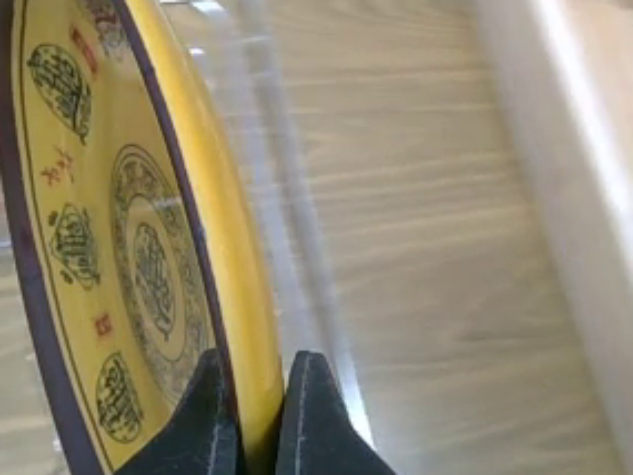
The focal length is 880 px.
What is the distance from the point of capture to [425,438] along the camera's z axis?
0.40 m

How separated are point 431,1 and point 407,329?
18.6cm

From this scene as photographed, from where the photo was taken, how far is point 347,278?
41.5 cm

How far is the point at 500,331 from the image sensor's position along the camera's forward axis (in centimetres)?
43.0

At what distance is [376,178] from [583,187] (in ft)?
0.33

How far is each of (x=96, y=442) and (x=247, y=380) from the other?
0.374 feet

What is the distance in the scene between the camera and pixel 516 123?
1.528 ft

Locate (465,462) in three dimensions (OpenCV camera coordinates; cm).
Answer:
(6.9, 10.5, 40.3)

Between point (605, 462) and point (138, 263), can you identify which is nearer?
point (138, 263)

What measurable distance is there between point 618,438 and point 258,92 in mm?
246

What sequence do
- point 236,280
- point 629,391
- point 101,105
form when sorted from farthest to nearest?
1. point 629,391
2. point 101,105
3. point 236,280

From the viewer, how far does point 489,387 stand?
41.8cm

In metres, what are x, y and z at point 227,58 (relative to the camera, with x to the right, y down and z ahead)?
(-0.044, -0.088, 0.434)

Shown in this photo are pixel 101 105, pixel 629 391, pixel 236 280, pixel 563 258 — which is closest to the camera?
pixel 236 280

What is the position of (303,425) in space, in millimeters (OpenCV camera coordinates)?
(-2, 23, 108)

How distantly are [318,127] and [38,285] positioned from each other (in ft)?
0.76

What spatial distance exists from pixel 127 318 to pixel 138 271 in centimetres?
1.4

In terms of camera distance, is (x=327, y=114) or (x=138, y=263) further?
(x=327, y=114)

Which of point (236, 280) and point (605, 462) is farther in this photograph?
point (605, 462)

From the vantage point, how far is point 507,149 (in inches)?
18.27

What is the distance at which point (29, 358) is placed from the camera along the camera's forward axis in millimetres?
363

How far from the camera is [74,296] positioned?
8.60 inches

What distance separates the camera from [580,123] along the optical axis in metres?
0.42
